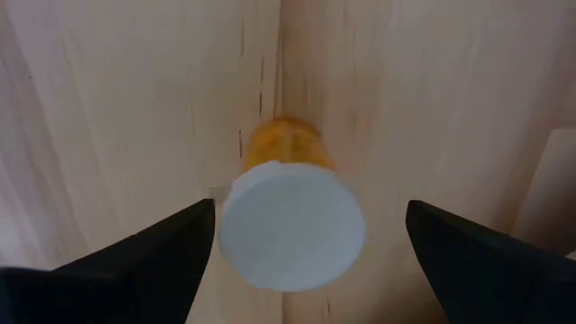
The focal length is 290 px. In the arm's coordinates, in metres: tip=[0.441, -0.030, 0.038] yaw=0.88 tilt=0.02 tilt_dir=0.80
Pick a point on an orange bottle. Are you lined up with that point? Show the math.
Orange bottle: pixel (290, 220)
Spot straight below the gripper: (316, 215)
Offset right in the picture: about -0.010 m
Offset up in the picture: about 0.012 m
Picture right, in the arm's axes = (cos(yaw), sin(yaw)) = (cos(0.88), sin(0.88)) = (0.637, 0.771)
Picture up, in the arm's axes = (-sin(yaw), cos(yaw)) = (-0.771, 0.637)
Move = offset right * picture right + offset up * picture up = -0.010 * (0.637, 0.771) + 0.012 * (-0.771, 0.637) = (-0.016, 0.000) m
New position = tip + move = (0.441, -0.030) + (-0.016, 0.000) = (0.425, -0.030) m
Length of the move = sqrt((-0.016)^2 + 0.000^2) = 0.016 m
Lined up (within 0.02 m)? 0.016 < 0.02, so yes
